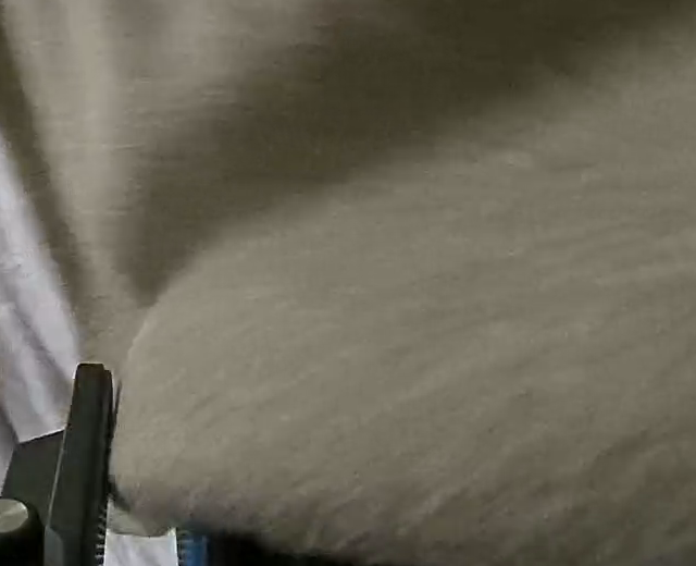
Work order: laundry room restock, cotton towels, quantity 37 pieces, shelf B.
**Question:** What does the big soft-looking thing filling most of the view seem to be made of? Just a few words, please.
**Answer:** Some kind of fabric

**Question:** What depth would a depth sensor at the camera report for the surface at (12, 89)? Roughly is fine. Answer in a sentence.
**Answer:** The surface at (12, 89) sits about 0.21 meters away.

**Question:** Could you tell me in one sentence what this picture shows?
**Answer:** It shows a close-up of greyish-beige cloth with a dark gripper part at the lower left and some pale lilac-white material along the left edge.

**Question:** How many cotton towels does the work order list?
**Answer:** The work order lists 37 pieces.

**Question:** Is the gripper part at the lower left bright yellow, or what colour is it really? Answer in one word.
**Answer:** Black

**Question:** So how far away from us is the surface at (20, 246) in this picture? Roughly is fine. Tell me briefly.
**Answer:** Looks like 0.36 meters.

